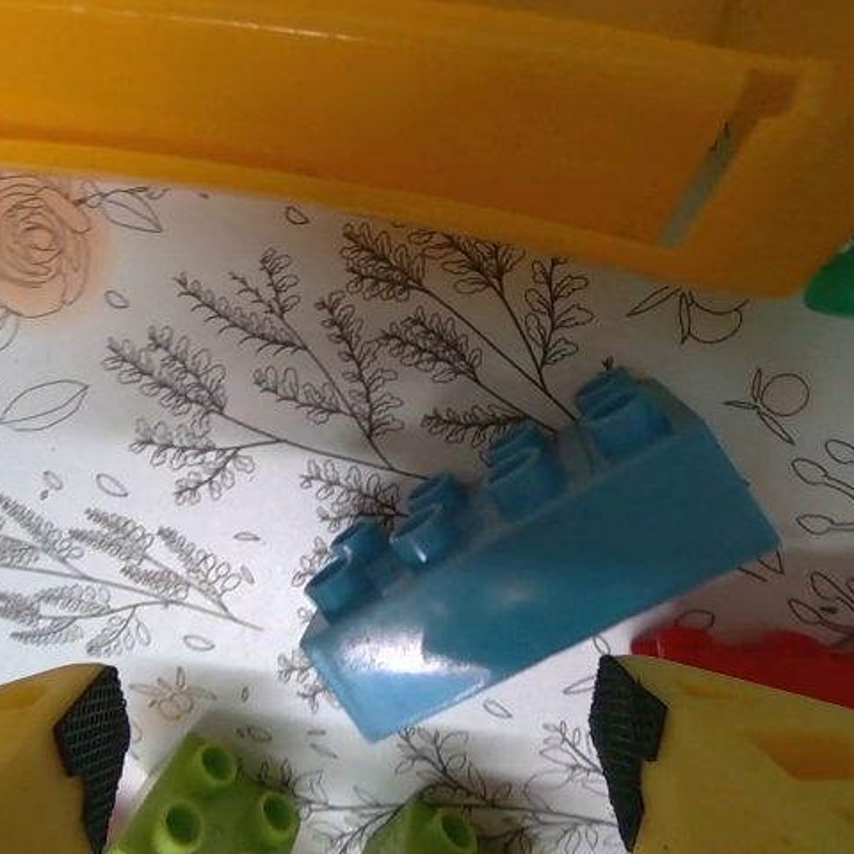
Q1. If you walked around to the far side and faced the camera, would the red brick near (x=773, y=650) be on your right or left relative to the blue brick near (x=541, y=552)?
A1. left

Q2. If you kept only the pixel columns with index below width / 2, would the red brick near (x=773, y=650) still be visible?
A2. no

